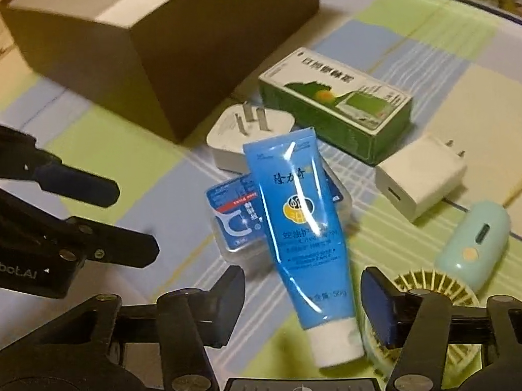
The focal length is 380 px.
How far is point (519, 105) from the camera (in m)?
0.31
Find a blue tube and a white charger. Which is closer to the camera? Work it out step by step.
Blue tube: at (297, 225), depth ≈ 21.0 cm
White charger: at (422, 176), depth ≈ 23.9 cm
Comparison: 21.0 < 23.9
Answer: blue tube
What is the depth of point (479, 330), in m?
0.08
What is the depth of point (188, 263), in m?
0.24
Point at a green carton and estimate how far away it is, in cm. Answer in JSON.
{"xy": [338, 109], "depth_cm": 27.3}
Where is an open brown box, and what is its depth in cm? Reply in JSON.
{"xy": [161, 35], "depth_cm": 23.8}
